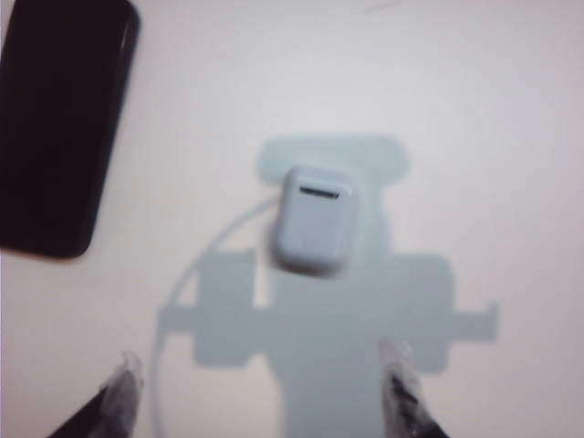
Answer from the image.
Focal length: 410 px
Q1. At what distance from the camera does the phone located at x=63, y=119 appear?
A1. The phone located at x=63, y=119 appears at a camera distance of 25.5 cm.

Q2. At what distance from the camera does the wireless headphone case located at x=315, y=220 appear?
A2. The wireless headphone case located at x=315, y=220 appears at a camera distance of 22.6 cm.

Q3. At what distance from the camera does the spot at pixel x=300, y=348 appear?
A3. The spot at pixel x=300, y=348 appears at a camera distance of 24.1 cm.

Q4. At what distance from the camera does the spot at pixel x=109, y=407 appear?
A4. The spot at pixel x=109, y=407 appears at a camera distance of 8.2 cm.

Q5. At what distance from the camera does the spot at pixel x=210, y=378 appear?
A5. The spot at pixel x=210, y=378 appears at a camera distance of 24.4 cm.

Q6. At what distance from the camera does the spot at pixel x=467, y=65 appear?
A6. The spot at pixel x=467, y=65 appears at a camera distance of 24.7 cm.

